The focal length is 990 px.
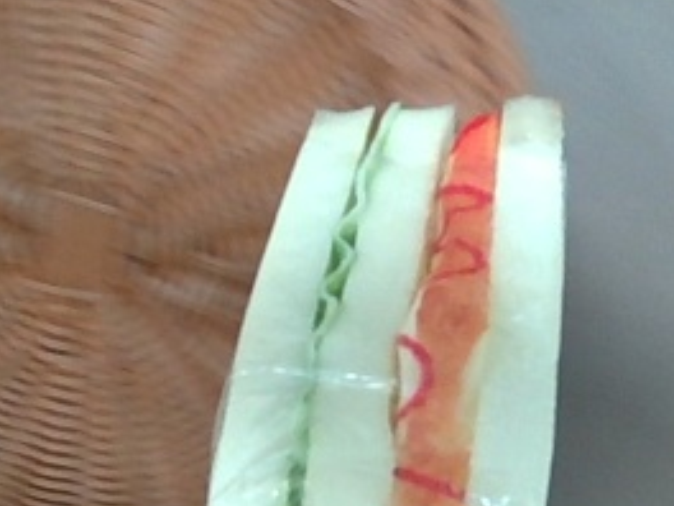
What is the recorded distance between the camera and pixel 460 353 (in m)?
0.145

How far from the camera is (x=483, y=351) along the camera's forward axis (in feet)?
0.476

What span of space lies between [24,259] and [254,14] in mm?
111

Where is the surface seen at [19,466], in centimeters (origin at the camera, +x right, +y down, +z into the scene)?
(-11.1, 7.5, 35.2)

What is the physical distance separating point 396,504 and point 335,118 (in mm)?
83

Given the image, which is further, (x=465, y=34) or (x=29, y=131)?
(x=29, y=131)

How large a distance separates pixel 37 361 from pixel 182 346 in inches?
2.04

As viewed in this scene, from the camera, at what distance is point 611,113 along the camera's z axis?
315 mm

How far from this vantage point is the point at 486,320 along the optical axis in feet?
0.488

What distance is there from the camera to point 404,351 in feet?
0.479

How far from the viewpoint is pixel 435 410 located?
0.139m

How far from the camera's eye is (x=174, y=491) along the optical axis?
1.125 feet

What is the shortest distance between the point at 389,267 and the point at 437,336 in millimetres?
17

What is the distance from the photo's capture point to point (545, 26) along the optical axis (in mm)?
315

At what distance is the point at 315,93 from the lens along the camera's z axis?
0.315m

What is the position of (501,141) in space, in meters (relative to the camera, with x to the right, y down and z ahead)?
(0.029, -0.019, 0.175)

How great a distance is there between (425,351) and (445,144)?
47mm

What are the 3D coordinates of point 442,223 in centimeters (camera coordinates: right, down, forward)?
(1.8, -0.5, 16.4)
